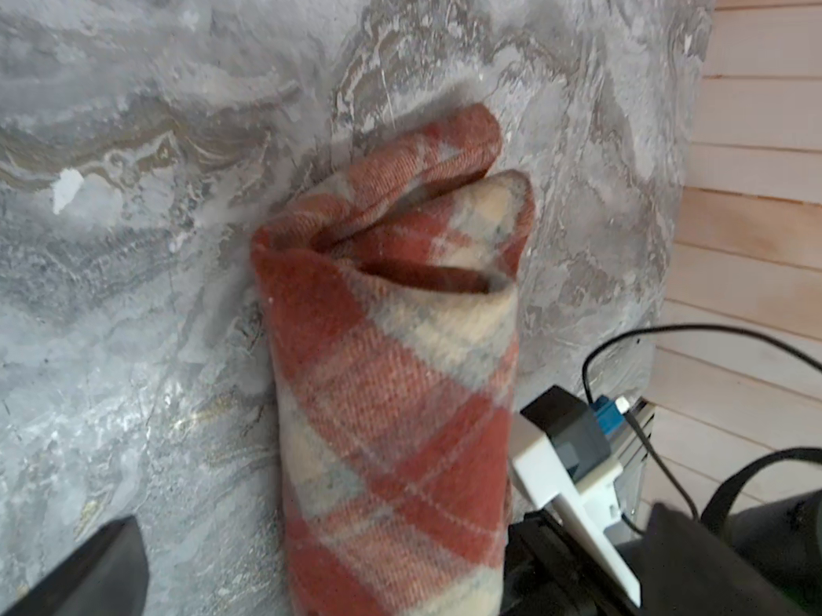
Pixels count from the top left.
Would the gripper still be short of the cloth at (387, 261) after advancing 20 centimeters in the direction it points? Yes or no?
no
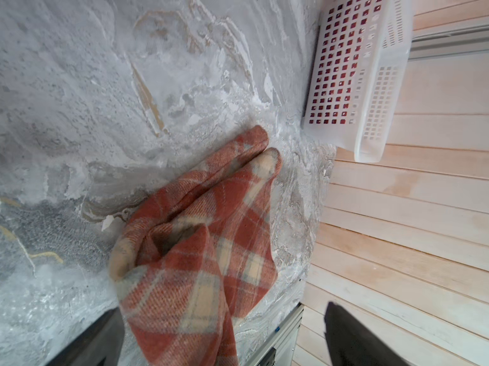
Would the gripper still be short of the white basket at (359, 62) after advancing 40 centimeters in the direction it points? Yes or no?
no
